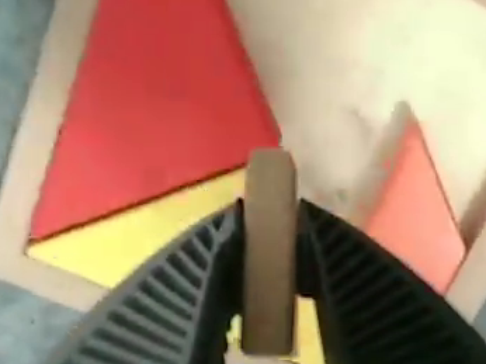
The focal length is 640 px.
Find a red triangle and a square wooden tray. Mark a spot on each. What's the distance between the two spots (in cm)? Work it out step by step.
Red triangle: pixel (169, 111), depth: about 14.6 cm
Square wooden tray: pixel (365, 11), depth: about 14.3 cm
Difference in the image plane: about 5.0 cm
Depth difference = 14.6 - 14.3 = 0.3 cm
Straight-line distance = sqrt(difference in the image plane^2 + depth difference^2) = sqrt(5.0^2 + 0.3^2) = 5.0 cm
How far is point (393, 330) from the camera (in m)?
0.092
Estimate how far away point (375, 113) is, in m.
0.151
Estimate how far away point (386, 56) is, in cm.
14.6
